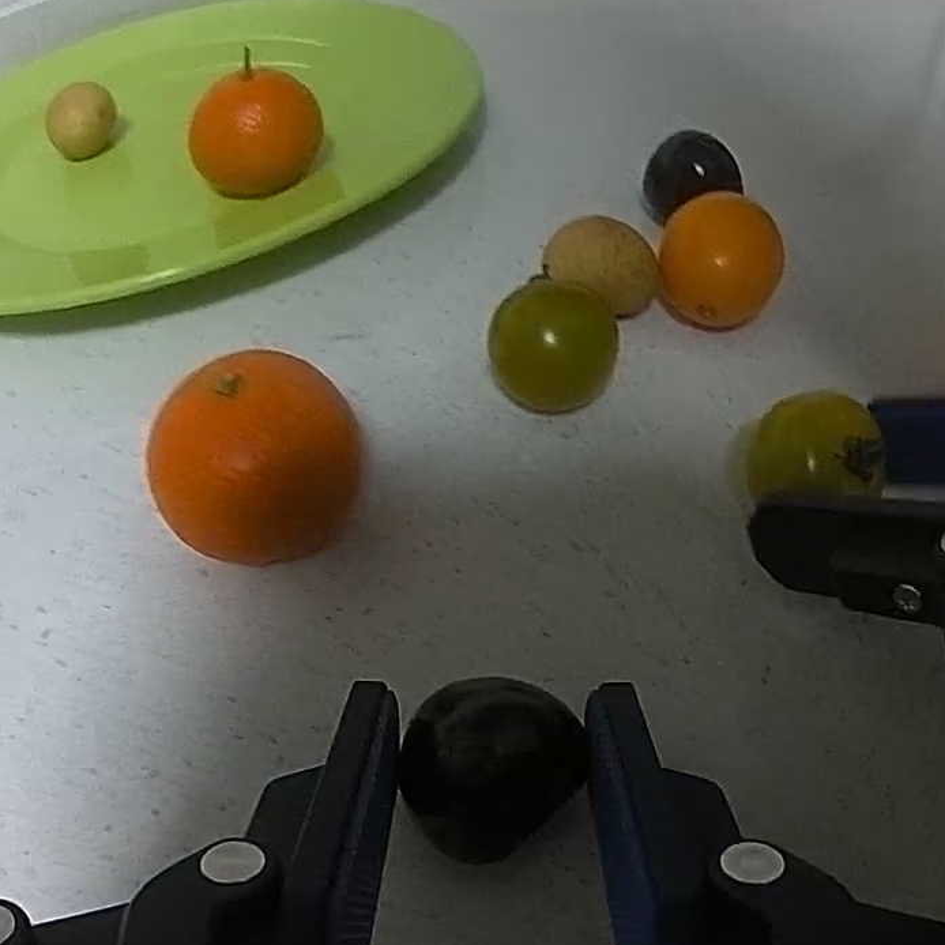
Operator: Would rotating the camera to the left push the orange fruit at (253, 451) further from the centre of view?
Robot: no
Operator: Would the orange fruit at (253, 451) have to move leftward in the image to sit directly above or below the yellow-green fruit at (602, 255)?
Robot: no
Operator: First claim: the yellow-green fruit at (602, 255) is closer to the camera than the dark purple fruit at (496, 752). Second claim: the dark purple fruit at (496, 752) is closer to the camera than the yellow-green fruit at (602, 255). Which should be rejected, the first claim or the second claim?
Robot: the first claim
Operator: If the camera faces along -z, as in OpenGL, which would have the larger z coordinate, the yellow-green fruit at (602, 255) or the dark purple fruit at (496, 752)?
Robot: the dark purple fruit
